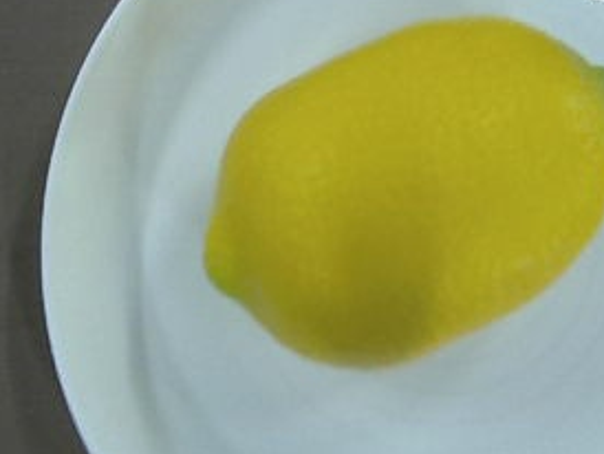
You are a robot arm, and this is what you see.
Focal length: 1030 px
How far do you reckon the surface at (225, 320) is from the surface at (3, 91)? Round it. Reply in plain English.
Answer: Taking depth into account, the surface at (225, 320) and the surface at (3, 91) are 3 inches apart.
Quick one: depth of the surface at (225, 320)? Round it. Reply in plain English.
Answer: From the lens, the surface at (225, 320) is about 10 inches away.
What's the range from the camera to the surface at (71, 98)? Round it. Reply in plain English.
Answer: From the lens, the surface at (71, 98) is about 9 inches away.
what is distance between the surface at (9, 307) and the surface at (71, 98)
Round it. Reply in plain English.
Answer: Going straight from the surface at (9, 307) to the surface at (71, 98) covers 2 inches.
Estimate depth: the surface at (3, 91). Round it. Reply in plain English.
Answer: Looking through the camera, the surface at (3, 91) is about 10 inches away.
